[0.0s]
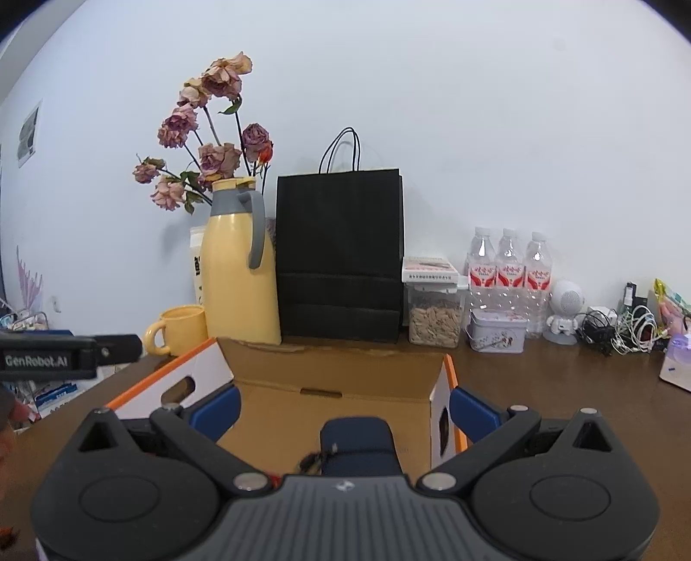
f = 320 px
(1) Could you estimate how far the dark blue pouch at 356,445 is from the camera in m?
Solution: 0.284m
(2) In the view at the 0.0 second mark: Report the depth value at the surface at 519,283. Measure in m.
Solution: 0.583m
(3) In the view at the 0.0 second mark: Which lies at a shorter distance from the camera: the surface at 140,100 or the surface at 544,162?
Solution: the surface at 544,162
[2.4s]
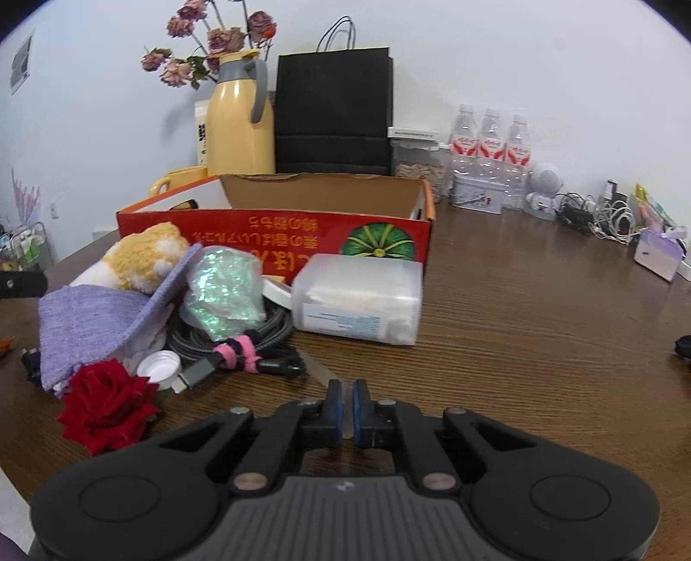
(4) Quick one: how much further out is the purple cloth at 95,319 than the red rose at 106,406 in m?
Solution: 0.037m
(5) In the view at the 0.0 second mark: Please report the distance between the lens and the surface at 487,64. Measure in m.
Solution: 0.505m
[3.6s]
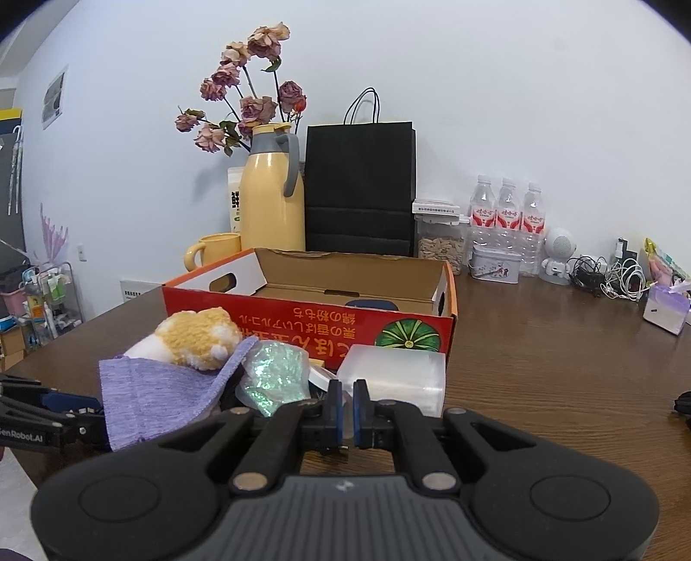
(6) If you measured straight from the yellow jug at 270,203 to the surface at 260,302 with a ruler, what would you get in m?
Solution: 0.357m
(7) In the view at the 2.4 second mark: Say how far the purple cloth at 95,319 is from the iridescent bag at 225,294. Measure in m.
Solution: 0.090m
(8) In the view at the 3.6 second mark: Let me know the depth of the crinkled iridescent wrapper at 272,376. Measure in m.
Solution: 0.226m
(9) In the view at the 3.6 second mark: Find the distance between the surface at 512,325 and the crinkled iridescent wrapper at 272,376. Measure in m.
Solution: 0.354m
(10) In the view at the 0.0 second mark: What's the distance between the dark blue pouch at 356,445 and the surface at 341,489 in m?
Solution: 0.249m
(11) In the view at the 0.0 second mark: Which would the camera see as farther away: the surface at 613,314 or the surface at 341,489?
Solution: the surface at 613,314
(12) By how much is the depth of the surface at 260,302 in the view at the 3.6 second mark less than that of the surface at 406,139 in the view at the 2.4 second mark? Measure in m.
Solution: 0.236m
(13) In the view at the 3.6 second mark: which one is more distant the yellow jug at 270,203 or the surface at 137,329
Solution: the yellow jug at 270,203
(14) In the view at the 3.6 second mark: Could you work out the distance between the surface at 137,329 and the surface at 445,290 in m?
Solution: 0.429m
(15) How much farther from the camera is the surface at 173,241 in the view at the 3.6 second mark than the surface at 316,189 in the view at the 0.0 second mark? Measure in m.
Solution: 0.427m
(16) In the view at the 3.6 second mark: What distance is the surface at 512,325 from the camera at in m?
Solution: 0.422m
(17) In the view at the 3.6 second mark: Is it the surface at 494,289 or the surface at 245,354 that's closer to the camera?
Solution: the surface at 245,354
